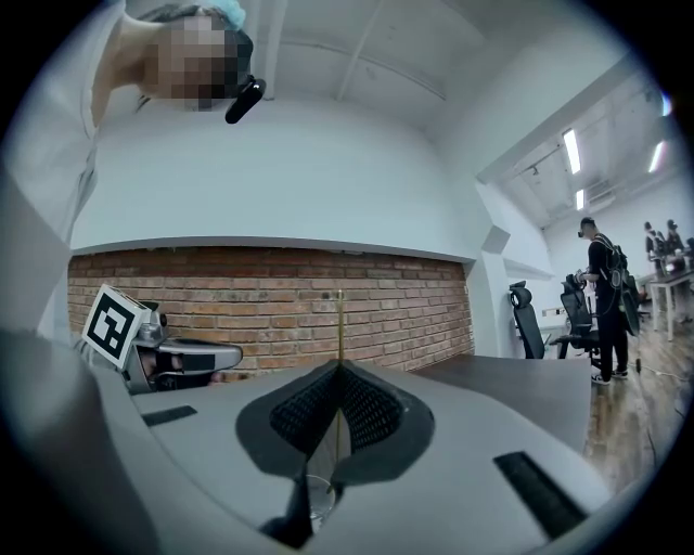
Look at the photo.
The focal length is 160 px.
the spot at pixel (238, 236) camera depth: 58.5 centimeters
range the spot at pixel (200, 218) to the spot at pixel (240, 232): 21.1 centimeters
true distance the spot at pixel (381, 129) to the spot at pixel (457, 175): 78.6 centimeters
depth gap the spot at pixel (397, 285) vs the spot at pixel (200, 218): 36.9 centimeters
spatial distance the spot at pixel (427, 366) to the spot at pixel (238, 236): 115.5 centimeters
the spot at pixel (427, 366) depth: 81.5 centimeters
